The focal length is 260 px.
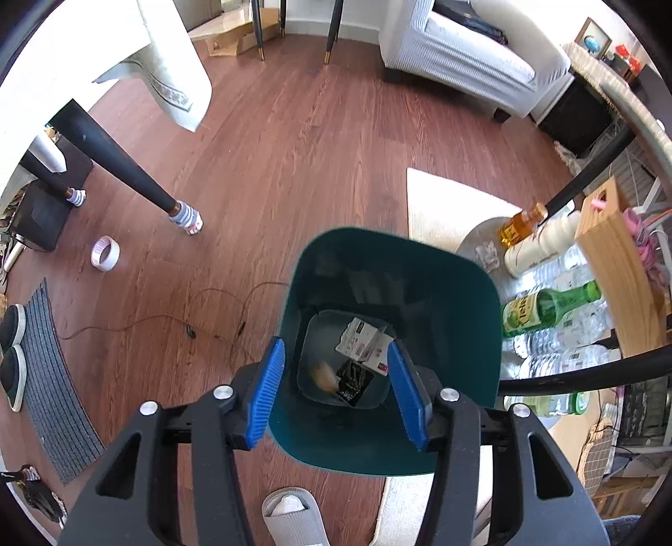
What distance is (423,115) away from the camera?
76.7 cm

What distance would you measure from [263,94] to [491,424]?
3.286 feet

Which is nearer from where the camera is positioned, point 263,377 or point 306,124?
point 263,377

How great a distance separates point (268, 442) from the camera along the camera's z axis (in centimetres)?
40.9

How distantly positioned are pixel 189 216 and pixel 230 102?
52.3cm

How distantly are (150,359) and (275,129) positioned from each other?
0.682m

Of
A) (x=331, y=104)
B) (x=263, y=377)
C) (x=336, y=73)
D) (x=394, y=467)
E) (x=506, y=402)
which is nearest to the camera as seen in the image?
(x=263, y=377)

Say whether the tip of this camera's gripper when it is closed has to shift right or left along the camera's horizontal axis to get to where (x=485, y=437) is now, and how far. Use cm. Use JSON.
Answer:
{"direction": "right", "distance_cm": 5.0}

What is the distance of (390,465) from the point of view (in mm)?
191

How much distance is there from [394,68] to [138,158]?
958mm

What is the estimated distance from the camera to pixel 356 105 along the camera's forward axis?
735mm

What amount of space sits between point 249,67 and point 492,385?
4.199ft

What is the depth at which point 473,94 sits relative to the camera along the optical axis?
730 mm

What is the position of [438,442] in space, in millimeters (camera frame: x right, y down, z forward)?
(32, 50, 62)

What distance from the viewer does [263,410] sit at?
81 millimetres

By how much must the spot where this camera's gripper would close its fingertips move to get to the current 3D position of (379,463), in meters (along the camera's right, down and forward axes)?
(0.043, 0.140, 0.064)

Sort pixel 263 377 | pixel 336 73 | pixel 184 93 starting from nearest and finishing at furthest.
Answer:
pixel 263 377 → pixel 184 93 → pixel 336 73

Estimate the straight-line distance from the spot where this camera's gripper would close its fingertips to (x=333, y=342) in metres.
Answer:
0.362

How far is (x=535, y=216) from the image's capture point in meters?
0.358

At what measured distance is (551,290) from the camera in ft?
0.971

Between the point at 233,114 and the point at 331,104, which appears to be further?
the point at 331,104

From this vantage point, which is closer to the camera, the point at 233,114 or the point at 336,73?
the point at 233,114

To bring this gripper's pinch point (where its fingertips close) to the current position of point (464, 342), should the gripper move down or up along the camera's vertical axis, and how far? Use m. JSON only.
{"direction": "down", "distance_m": 0.047}

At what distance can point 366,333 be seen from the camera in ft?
1.606

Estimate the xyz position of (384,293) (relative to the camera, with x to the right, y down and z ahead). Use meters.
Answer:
(0.077, 0.023, 0.384)

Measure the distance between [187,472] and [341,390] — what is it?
38.5 cm

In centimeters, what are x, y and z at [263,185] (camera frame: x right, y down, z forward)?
(-17.3, -22.7, 58.6)
